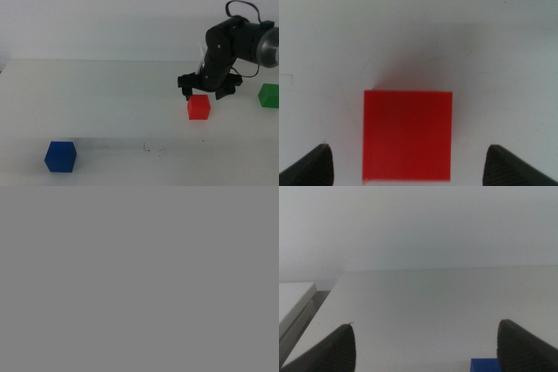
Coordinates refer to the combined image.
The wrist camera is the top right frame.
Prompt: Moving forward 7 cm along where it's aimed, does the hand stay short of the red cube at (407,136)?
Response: No

